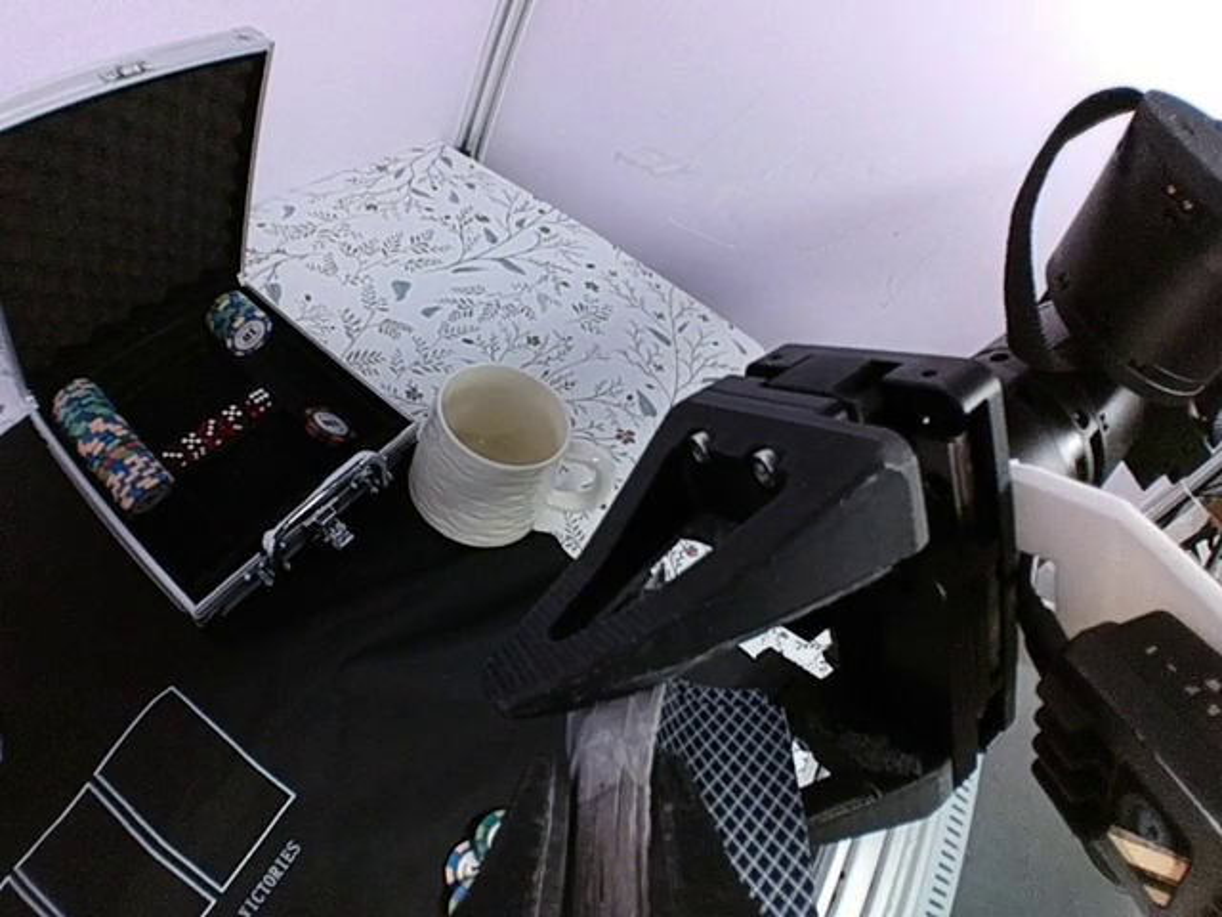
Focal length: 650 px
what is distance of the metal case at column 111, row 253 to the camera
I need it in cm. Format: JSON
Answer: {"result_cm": 32.7}
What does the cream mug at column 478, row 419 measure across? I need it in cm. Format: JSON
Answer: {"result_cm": 11.9}
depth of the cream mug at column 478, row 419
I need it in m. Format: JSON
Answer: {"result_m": 0.434}
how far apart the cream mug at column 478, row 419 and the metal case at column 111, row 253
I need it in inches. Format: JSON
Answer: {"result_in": 11.0}
